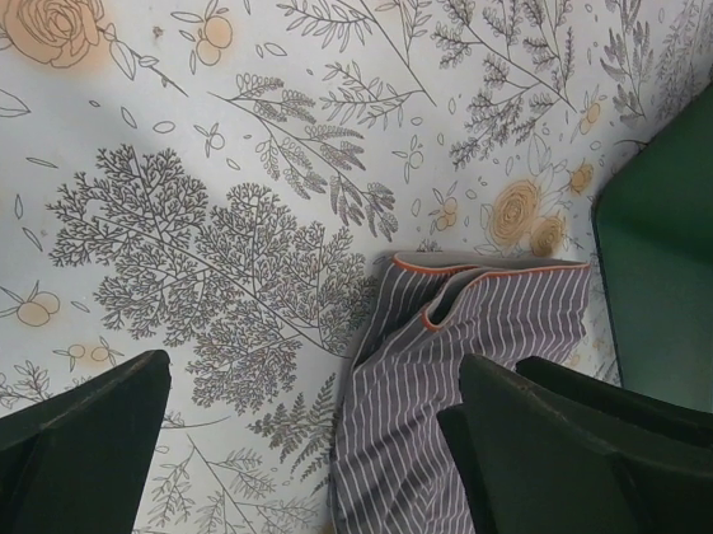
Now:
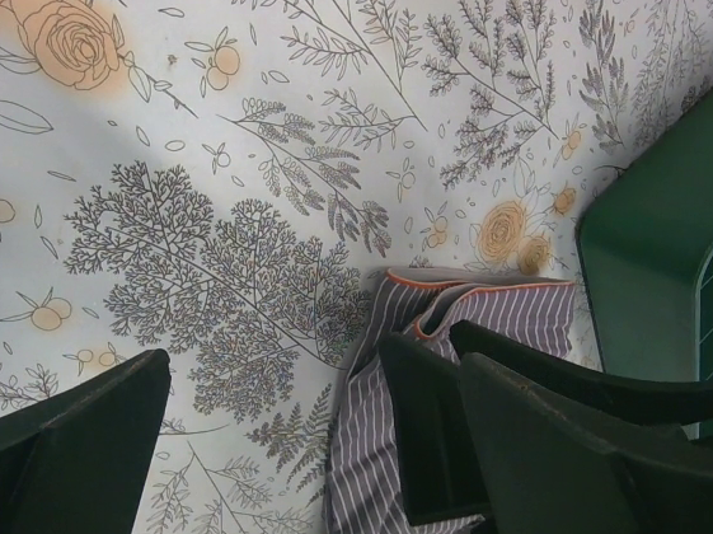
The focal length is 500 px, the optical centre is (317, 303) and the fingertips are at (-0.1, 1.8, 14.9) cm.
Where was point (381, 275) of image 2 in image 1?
[387, 260]
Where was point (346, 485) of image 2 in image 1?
[351, 474]
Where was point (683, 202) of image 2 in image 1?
[709, 179]
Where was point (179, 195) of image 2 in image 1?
[171, 180]
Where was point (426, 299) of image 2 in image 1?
[434, 285]
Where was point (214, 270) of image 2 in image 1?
[210, 259]
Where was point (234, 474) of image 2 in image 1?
[236, 466]
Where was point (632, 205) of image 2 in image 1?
[653, 182]
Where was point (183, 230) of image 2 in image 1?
[176, 218]
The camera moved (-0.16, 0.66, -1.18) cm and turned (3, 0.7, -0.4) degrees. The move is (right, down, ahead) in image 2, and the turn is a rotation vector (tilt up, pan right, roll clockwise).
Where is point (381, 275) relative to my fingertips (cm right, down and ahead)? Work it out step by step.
In image 1: (387, 260)
Lens distortion: small
Without the rotation = (387, 260) rotated by (-3, -0.7, 0.4) degrees = (381, 287)
Shift in y = 287 − 275 = 12 px
Pixels from centre = 287 − 303 = -16 px
Depth = (focal length × move down − pixels from centre × move ahead) / shift = (500 × 0.66 − (-16) × (-1.18)) / 12 = (330 − 18.88) / 12 = 311.12 / 12 = 25.9 cm
Right of the camera = (x − centre x) × depth / focal length = (381 − 317) × 25.9 / 500 = 3.3 cm
Down from the camera = (y − centre y) × depth / focal length = (275 − 303) × 25.9 / 500 = -1.5 cm
From the fingertips = (right, down, depth) − fingertips = (3.3, -1.5, 25.9) − (-0.1, 1.8, 14.9) = (3.4, -3.3, 11.0) cm
Between the fingers? no
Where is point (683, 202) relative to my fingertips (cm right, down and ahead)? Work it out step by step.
In image 1: (709, 179)
Lens distortion: small
Without the rotation = (709, 179) rotated by (-3, -0.7, 0.4) degrees = (696, 210)
Shift in x = 696 − 683 = 13 px
Pixels from centre = 696 − 317 = 379 px
Depth = (focal length × move right − pixels from centre × move ahead) / shift = (500 × (-0.16) − 379 × (-1.18)) / 13 = (-80 − (-447.22)) / 13 = 367.22 / 13 = 28.2 cm
Right of the camera ≈ 20.9 cm
Down from the camera ≈ -5.8 cm
From the fingertips = (right, down, depth) − fingertips = (20.9, -5.8, 28.2) − (-0.1, 1.8, 14.9) = (21.0, -7.6, 13.3) cm
Between the fingers? no
